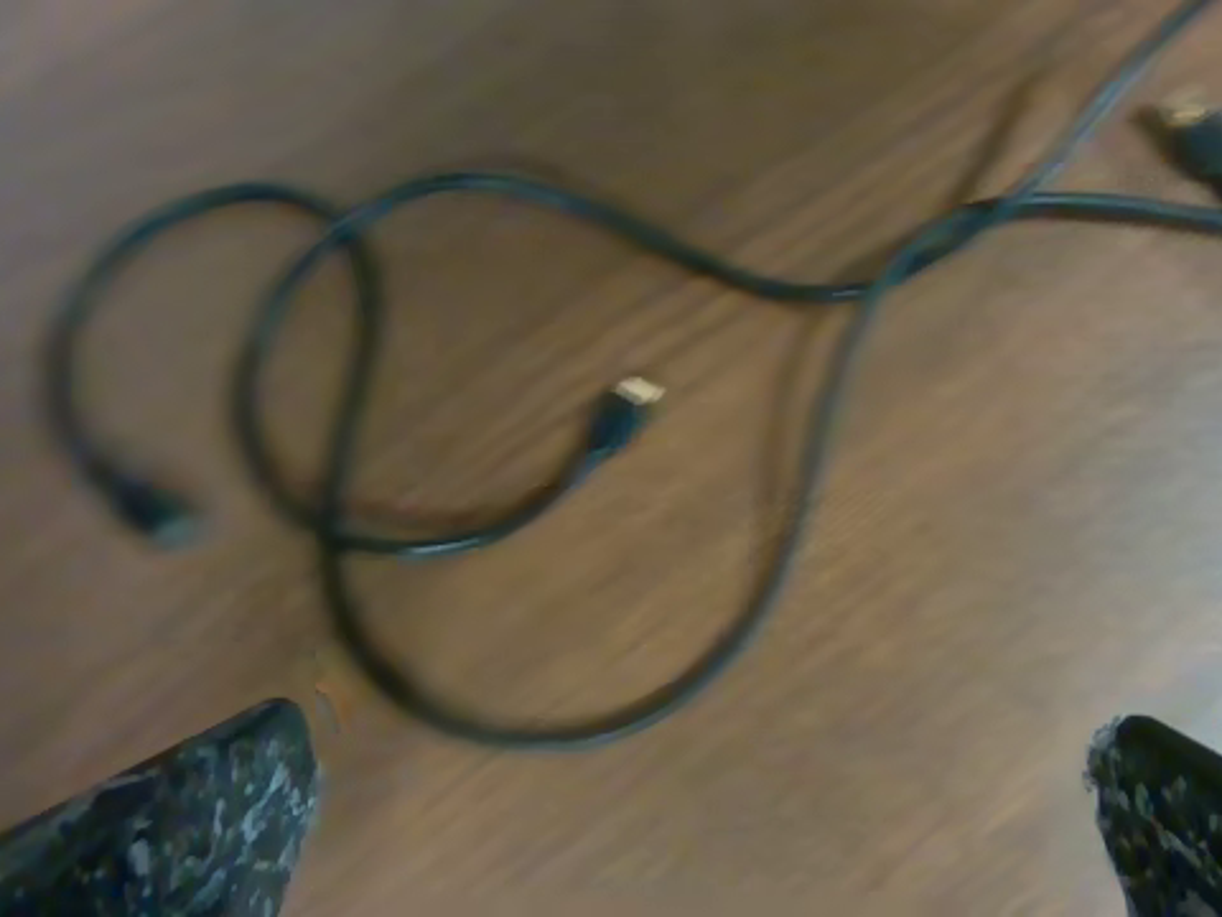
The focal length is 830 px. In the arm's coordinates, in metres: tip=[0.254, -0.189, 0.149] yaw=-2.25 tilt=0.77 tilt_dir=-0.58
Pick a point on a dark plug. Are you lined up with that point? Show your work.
Dark plug: at (156, 513)
Where the gripper would land, going straight down: (769, 735)
Error right in the image ≈ -0.205 m
Error up in the image ≈ 0.069 m
Image right, in the arm's axes = (cos(yaw), sin(yaw)) = (cos(-2.25), sin(-2.25)) = (-0.628, -0.778)
Image up, in the arm's axes = (-sin(yaw), cos(yaw)) = (0.778, -0.628)
Move = error right × image right + error up × image up = -0.205 × (-0.628, -0.778) + 0.069 × (0.778, -0.628) = (0.182, 0.116) m
Goal = tip + move = (0.254, -0.189) + (0.182, 0.116) = (0.436, -0.073) m
Length of the move = √(0.182² + 0.116²) = 0.216 m
Lined up (within 0.02 m)? 0.216 ≥ 0.02, so no
